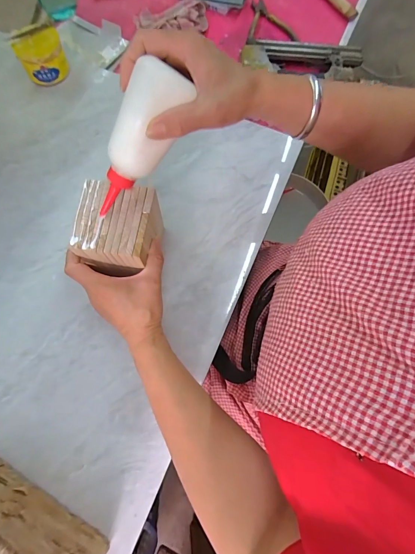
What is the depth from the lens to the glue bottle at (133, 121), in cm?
28.3
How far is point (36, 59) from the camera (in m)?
0.486
